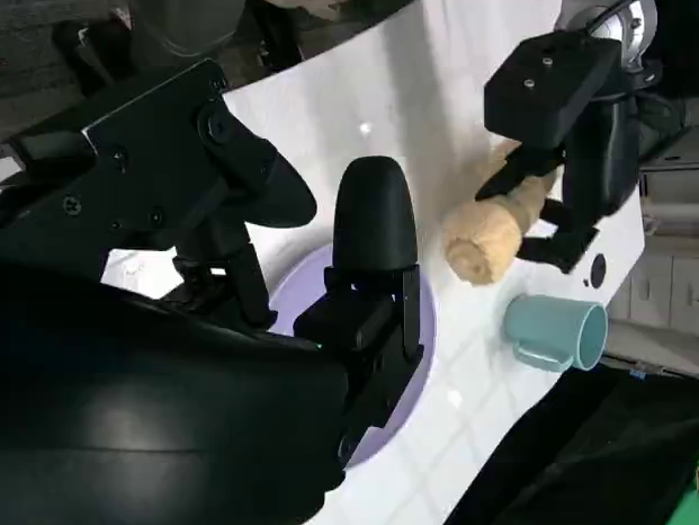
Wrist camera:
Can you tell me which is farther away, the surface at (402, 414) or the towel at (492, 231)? the surface at (402, 414)
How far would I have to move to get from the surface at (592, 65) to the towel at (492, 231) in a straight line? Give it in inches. roughly 5.4 in
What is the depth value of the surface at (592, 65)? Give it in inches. roughly 10.3 in
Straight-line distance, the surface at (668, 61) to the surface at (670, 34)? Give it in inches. roughly 0.7 in
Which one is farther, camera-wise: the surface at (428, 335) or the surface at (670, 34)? the surface at (428, 335)
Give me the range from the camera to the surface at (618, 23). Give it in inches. roughly 11.6 in
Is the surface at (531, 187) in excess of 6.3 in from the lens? yes
